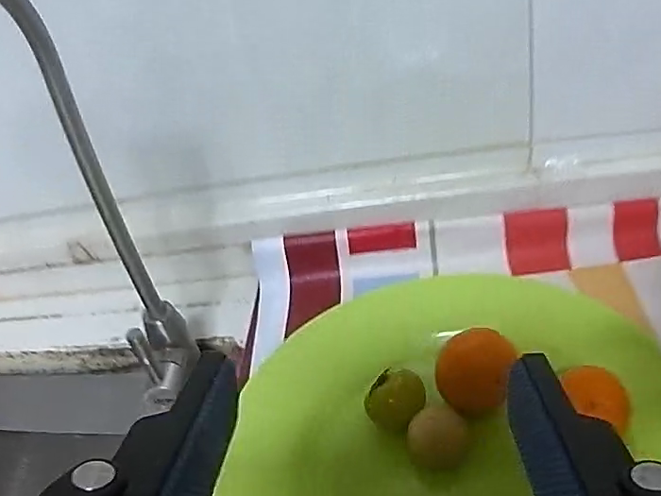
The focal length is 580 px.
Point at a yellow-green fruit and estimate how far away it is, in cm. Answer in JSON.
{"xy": [397, 395], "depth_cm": 24.9}
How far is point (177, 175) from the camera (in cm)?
34.9
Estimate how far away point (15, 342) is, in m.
0.350
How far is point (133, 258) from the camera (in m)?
0.264
